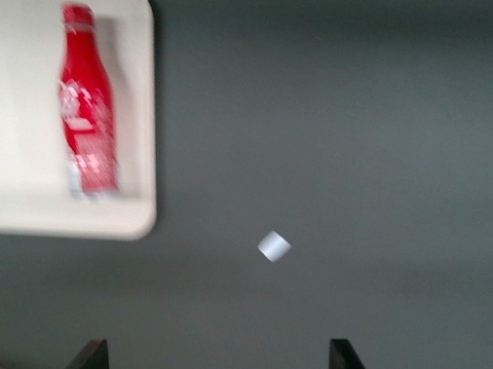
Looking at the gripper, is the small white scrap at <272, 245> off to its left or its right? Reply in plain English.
Horizontally, the small white scrap at <272, 245> is offset from the gripper to the right.
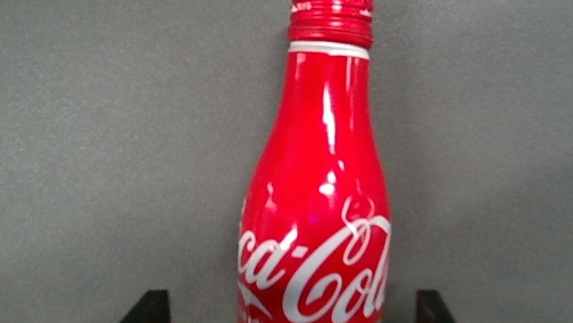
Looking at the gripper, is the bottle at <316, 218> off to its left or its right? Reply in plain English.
Horizontally, the bottle at <316, 218> is offset from the gripper to the right.
